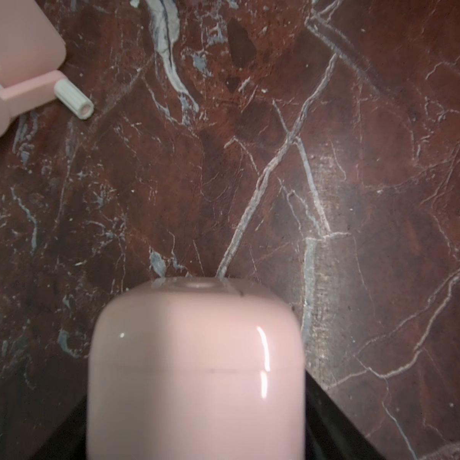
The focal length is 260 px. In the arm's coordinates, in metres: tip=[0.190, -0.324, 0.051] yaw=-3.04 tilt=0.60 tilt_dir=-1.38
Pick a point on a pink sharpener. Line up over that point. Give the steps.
Pink sharpener: at (195, 378)
Spot straight below the gripper: (204, 373)
Gap right in the picture ≈ 0.000 m
Gap up in the picture ≈ 0.014 m
Picture right, in the arm's axes = (cos(yaw), sin(yaw)) = (cos(-3.04), sin(-3.04)) = (-0.995, -0.101)
Picture up, in the arm's axes = (-sin(yaw), cos(yaw)) = (0.101, -0.995)
Move = gap right × picture right + gap up × picture up = 0.000 × (-0.995, -0.101) + 0.014 × (0.101, -0.995) = (0.001, -0.014) m
Target = tip + move = (0.190, -0.324) + (0.001, -0.014) = (0.191, -0.338) m
Length of the move = √(0.001² + (-0.014)²) = 0.014 m
Lined up already (within 0.02 m)? 0.014 < 0.02, so yes
